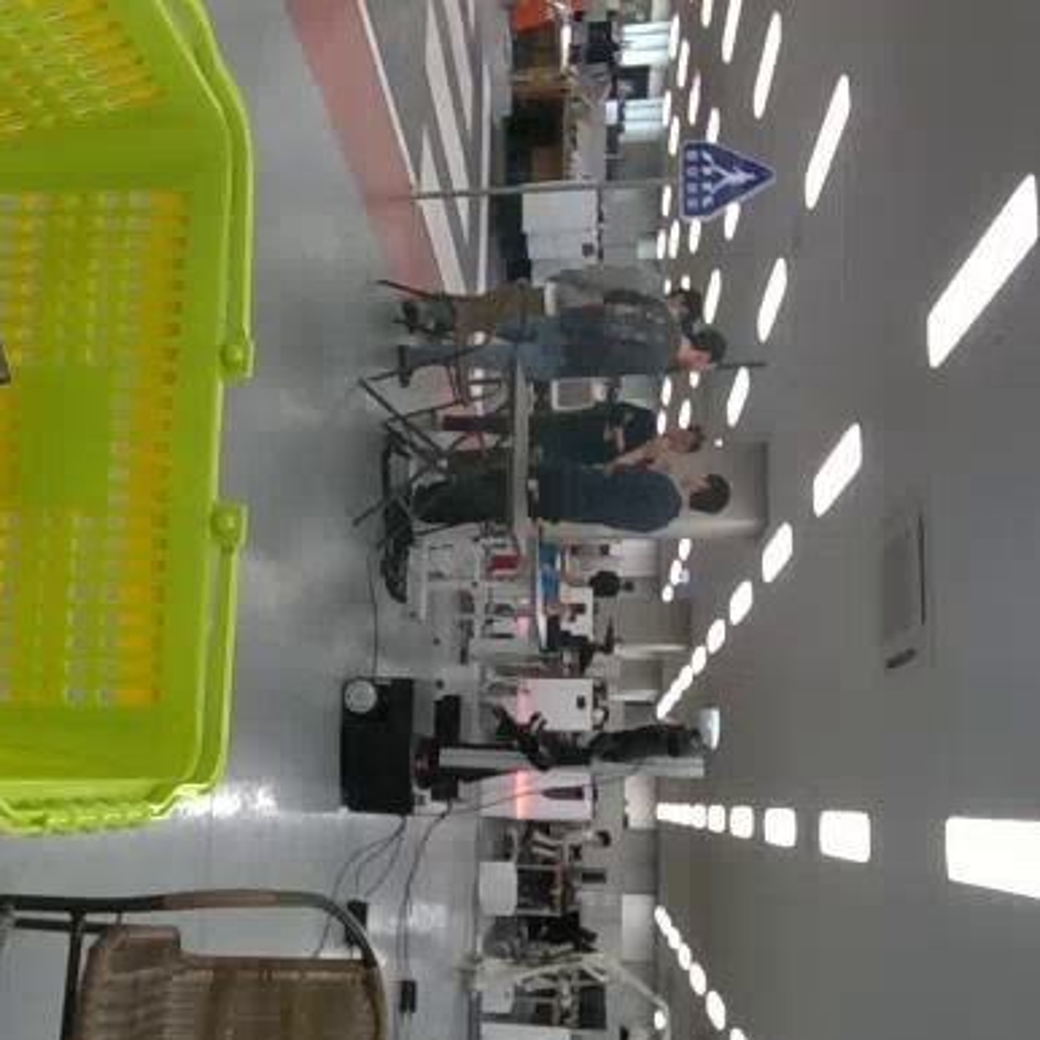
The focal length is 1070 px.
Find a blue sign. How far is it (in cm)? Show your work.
Position in the image: (723, 179)
Edge pixels: (680, 179), (771, 179)
Size in the image = 771 − 680 = 91 px
Physical size ≈ 50.0 cm
Distance = focal length × physical size / size in the image = 1070 × 50.0 / 91 = 587.9 cm
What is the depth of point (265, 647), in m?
3.612
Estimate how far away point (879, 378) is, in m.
5.892
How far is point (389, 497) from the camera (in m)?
5.299
